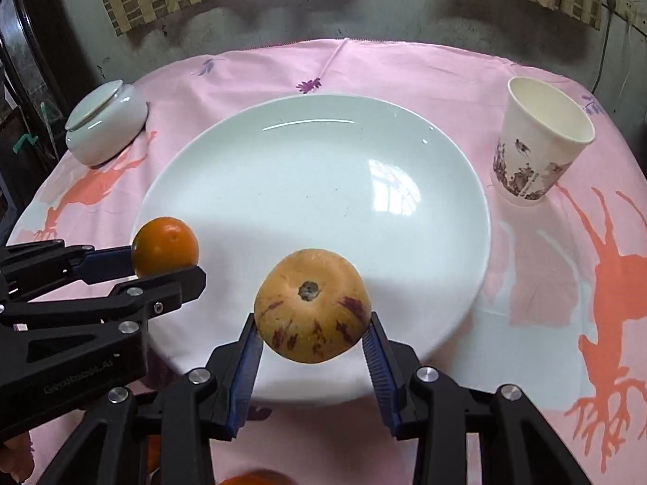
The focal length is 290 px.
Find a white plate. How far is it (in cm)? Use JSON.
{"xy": [354, 177], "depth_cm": 22.2}
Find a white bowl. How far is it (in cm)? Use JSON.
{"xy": [105, 121], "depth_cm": 28.2}
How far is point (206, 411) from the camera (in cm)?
6.1
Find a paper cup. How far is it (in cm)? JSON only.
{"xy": [547, 130], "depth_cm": 11.9}
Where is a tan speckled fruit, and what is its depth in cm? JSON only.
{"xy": [312, 308], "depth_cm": 9.8}
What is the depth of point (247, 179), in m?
0.239
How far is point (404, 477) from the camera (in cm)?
11.6
